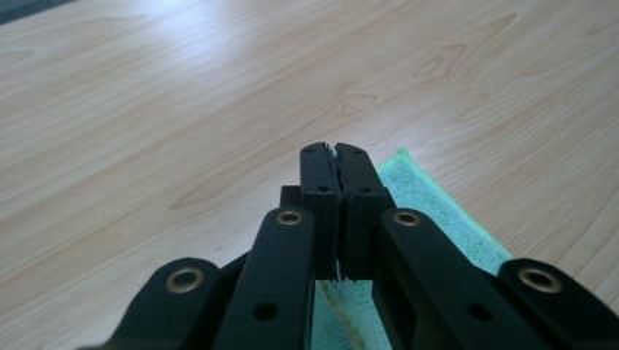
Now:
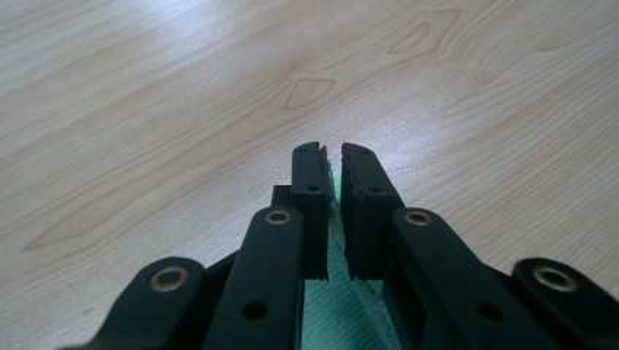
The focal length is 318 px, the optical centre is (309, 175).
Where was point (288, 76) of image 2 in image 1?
[342, 92]
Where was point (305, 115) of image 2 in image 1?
[357, 120]
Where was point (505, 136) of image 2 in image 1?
[501, 136]
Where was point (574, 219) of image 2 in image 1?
[551, 193]
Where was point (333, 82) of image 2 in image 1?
[375, 97]
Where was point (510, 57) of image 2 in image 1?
[503, 80]
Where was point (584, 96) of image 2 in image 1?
[558, 109]
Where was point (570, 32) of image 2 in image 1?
[547, 62]
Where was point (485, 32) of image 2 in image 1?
[484, 61]
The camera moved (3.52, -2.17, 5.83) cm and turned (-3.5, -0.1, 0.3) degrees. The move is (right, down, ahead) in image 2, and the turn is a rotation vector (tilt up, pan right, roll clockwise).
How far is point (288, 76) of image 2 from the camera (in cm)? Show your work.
In image 1: (342, 92)
Lens distortion: small
With the camera's turn undone = (342, 92) rotated by (3.5, 0.1, -0.3) degrees = (343, 71)
Shift in x = 343 − 288 = 55 px
Pixels from centre = 343 − 309 = 34 px
Depth = (focal length × move right − pixels from centre × move ahead) ÷ shift = (318 × 3.52 − 34 × 5.83) ÷ 55 = (1119.36 − 198.22) ÷ 55 = 921.14 ÷ 55 = 16.7 cm
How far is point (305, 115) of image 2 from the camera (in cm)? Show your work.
In image 1: (357, 120)
Lens distortion: small
With the camera's turn undone = (357, 120) rotated by (3.5, 0.1, -0.3) degrees = (358, 99)
Shift in x = 358 − 305 = 53 px
Pixels from centre = 358 − 309 = 49 px
Depth = (focal length × move right − pixels from centre × move ahead) ÷ shift = (318 × 3.52 − 49 × 5.83) ÷ 53 = (1119.36 − 285.67) ÷ 53 = 833.69 ÷ 53 = 15.7 cm
